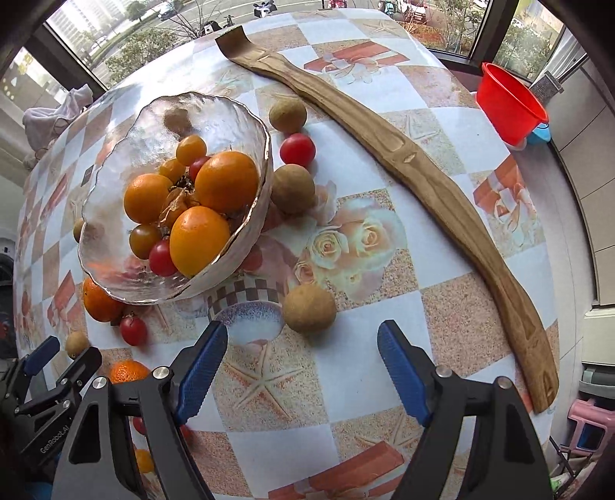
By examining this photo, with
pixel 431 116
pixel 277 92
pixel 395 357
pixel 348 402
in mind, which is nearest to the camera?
pixel 395 357

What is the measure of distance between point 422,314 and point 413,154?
0.095 m

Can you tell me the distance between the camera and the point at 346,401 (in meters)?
0.113

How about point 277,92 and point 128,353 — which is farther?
point 277,92

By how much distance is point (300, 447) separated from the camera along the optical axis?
0.361 feet

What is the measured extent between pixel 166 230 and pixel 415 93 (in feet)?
0.692

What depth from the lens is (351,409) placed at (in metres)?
0.112

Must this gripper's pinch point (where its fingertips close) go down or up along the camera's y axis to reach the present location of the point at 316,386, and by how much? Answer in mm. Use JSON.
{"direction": "down", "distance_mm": 31}

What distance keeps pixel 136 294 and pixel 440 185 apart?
0.585 feet

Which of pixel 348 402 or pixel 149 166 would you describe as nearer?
pixel 348 402

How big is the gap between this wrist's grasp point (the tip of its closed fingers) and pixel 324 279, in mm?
30

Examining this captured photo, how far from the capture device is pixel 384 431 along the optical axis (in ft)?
0.350

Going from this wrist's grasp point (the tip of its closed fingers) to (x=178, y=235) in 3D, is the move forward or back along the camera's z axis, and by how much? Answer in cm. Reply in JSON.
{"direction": "back", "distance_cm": 2.5}

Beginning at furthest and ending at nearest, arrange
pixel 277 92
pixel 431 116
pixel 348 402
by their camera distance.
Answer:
pixel 277 92, pixel 431 116, pixel 348 402

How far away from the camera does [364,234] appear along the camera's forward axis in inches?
5.07

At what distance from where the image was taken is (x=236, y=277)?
0.133m

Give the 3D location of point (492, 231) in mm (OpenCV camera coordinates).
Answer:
(126, -21, 117)

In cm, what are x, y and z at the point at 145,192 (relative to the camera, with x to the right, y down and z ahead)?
(-9.4, -4.2, 11.5)

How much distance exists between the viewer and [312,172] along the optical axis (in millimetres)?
139

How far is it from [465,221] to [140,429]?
250mm

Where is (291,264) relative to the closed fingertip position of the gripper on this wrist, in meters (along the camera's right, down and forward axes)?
(-0.007, -0.036, 0.001)

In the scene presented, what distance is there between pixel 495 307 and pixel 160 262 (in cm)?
20.4

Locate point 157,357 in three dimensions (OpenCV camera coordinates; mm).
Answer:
(-98, 65, 129)

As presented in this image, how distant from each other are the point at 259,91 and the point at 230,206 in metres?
0.124

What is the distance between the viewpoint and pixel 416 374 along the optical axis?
2.75 inches

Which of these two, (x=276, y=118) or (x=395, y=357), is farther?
(x=276, y=118)

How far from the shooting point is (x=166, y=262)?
117mm
